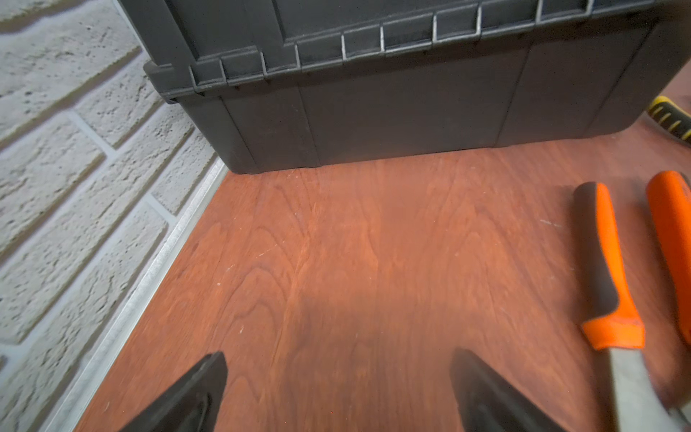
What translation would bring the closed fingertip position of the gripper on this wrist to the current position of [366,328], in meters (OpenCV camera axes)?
(0.017, 0.017, 0.067)

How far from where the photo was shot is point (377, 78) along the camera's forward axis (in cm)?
18.2

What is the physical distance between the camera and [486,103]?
19.5cm

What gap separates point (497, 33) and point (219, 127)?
22.9 centimetres

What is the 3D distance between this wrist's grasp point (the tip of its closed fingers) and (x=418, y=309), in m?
0.09

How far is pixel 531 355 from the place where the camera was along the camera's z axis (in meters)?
0.14

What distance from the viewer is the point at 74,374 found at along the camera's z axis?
0.712 ft

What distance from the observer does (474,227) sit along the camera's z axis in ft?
0.62

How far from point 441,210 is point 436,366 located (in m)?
0.11

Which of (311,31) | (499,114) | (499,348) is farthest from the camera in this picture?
(499,114)

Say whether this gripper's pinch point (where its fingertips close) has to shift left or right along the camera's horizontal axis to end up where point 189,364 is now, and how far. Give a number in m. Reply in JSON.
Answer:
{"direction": "left", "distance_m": 0.108}

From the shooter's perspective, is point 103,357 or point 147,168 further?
point 147,168

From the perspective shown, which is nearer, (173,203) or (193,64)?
(193,64)

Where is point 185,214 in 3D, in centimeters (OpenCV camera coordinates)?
(-20.2, -0.8, 31.5)

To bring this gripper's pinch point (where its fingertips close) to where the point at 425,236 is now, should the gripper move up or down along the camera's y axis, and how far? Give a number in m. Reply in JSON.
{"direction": "up", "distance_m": 0.039}

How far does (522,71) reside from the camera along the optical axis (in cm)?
17.3

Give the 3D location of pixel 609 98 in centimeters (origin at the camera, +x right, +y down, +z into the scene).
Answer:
(20.6, -8.8, 18.5)

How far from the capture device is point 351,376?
0.15 metres

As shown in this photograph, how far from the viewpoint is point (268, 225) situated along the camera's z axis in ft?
0.77

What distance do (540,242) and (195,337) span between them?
26.3cm

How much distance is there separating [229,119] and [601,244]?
0.950ft

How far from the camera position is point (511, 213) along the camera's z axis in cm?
19.1

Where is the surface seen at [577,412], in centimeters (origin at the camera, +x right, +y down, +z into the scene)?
(11.7, 8.8, 11.9)

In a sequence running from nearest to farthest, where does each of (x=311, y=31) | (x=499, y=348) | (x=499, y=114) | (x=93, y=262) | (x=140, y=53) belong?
(x=499, y=348) < (x=311, y=31) < (x=499, y=114) < (x=93, y=262) < (x=140, y=53)

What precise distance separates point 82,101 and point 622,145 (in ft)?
1.56

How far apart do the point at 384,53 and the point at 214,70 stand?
126 mm

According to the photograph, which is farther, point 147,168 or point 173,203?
point 173,203
